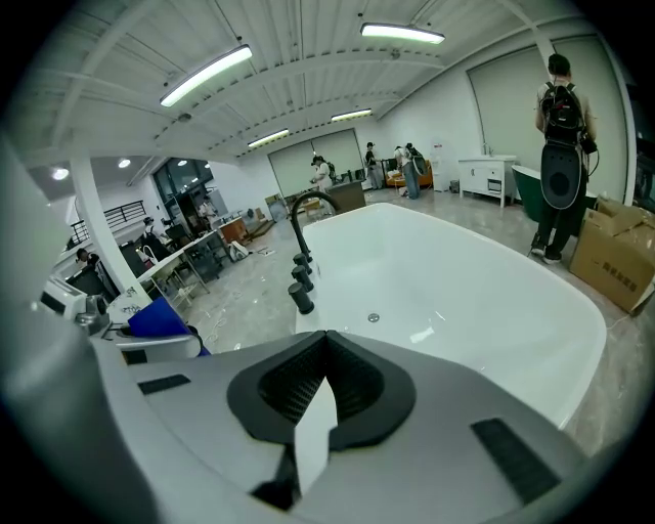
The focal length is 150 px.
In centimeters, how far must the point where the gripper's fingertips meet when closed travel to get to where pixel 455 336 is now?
82.3

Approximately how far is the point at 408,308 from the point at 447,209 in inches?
94.09

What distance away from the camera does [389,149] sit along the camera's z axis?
4.638 m

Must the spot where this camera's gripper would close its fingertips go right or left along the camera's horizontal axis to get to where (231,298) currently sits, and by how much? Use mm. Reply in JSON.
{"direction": "left", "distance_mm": 1242}

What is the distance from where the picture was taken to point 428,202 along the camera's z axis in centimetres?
278.9

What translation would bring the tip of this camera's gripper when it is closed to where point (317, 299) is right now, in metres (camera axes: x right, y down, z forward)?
(-0.027, 0.067, 0.346)

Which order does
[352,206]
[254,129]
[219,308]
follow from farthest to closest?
[254,129] > [352,206] > [219,308]

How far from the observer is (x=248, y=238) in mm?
4203

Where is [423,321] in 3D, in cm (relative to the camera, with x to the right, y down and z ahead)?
(51.1, 34.0, 73.3)

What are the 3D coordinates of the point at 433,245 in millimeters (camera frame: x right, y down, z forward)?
(542, -74, 716)

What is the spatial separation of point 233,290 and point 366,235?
1.873 m

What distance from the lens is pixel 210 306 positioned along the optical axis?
174.3 centimetres

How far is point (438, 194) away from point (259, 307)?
13.477 ft

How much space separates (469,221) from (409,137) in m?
3.789

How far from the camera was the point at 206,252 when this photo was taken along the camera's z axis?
2568mm

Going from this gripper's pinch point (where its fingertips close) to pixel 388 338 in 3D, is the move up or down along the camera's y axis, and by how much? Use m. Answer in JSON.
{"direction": "down", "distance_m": 0.361}

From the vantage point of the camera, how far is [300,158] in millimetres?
4591

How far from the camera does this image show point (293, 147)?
14.510 feet

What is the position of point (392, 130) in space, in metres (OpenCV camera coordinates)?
(2.181, -4.444, 4.203)

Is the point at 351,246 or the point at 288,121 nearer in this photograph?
the point at 351,246

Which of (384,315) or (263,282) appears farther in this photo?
(263,282)

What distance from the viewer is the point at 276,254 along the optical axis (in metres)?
2.606

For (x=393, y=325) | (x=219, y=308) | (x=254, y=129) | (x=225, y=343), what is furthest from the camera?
(x=254, y=129)

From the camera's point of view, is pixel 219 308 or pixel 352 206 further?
pixel 352 206

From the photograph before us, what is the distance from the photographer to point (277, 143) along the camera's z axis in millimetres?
4348

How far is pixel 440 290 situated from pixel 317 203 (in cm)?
383.2

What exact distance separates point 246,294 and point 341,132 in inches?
220.76
